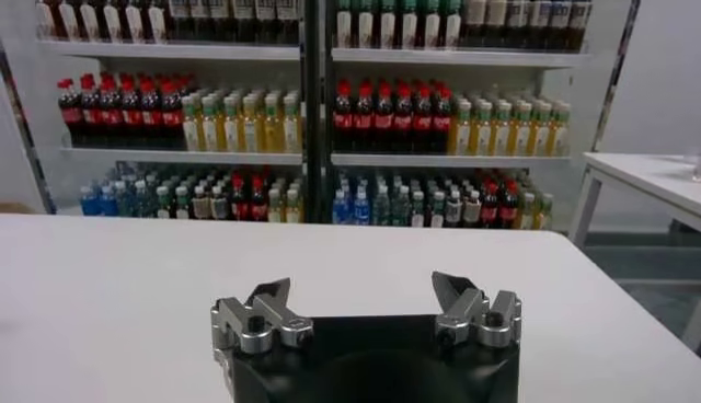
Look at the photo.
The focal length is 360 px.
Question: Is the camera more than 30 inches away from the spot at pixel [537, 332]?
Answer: no

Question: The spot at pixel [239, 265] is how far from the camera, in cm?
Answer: Approximately 51.7 centimetres.

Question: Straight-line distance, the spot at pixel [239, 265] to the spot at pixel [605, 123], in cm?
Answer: Looks like 124.8 centimetres.

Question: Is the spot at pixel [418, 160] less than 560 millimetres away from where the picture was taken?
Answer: no

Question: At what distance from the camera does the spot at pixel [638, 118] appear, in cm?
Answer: The camera is 186.6 centimetres from the spot at pixel [638, 118].

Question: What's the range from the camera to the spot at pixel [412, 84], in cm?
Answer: Approximately 143.9 centimetres.

